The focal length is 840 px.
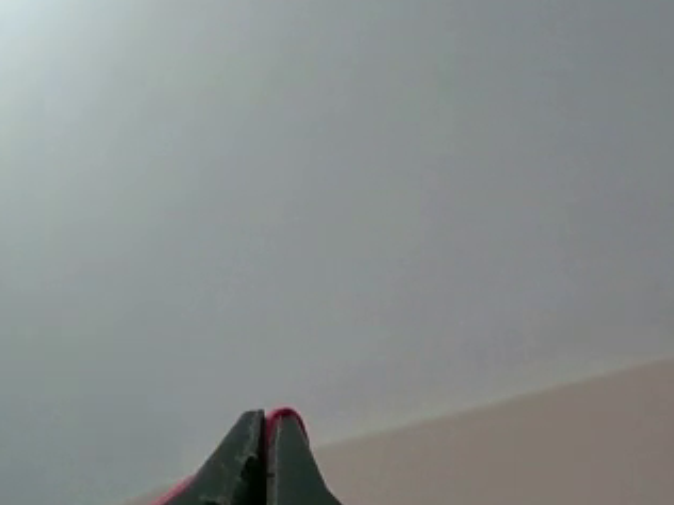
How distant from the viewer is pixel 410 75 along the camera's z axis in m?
1.063

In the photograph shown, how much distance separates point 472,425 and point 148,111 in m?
0.665

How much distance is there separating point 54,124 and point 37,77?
0.085 meters

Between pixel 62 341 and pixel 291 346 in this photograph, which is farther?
pixel 62 341

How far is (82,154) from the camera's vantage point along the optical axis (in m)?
1.330

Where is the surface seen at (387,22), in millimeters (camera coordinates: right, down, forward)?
(62, -286, 1075)

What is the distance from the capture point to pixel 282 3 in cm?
114.4

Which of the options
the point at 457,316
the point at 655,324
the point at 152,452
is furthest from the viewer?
the point at 152,452

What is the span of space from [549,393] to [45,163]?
2.905ft

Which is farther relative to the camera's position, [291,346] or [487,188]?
[291,346]

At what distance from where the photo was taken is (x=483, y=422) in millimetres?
990

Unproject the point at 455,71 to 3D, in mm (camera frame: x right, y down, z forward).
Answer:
(142, -217, 1035)

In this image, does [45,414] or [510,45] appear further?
[45,414]

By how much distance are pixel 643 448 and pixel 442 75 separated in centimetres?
49.3

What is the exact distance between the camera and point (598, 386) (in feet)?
3.031

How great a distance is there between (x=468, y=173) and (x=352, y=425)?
14.37 inches

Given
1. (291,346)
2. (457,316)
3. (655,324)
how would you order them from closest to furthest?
(655,324)
(457,316)
(291,346)

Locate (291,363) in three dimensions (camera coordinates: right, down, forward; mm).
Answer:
(-64, 155, 1161)

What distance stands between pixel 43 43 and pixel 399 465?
87.6cm

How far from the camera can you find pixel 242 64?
3.867 ft

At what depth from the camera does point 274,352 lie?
1.174 meters

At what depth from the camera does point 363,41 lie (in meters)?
1.090

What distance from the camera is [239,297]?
1.196 metres
